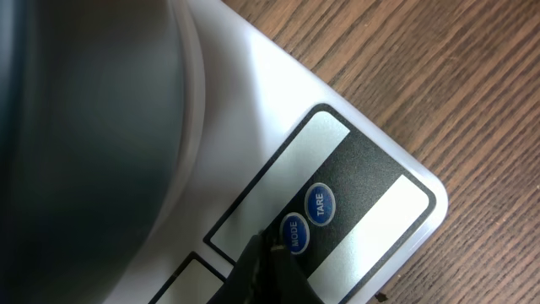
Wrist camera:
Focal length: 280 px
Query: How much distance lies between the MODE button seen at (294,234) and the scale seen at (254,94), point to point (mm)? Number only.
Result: 54
